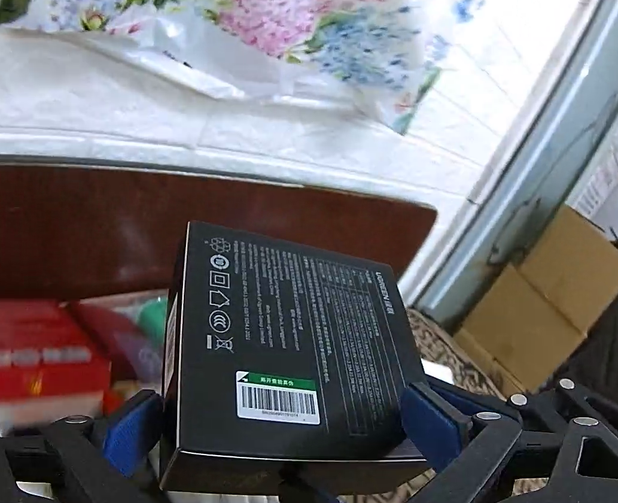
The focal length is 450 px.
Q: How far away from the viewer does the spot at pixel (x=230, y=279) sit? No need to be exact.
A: 15 cm
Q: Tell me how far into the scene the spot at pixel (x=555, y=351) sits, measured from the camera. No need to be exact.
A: 127 cm
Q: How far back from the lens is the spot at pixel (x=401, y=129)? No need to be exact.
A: 48 cm
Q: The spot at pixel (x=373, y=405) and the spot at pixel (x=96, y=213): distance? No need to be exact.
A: 29 cm
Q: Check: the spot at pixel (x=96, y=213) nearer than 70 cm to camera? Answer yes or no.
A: yes
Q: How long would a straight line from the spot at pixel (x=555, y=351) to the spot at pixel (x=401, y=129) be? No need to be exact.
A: 114 cm
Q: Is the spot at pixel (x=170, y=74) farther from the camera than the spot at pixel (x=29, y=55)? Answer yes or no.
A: yes
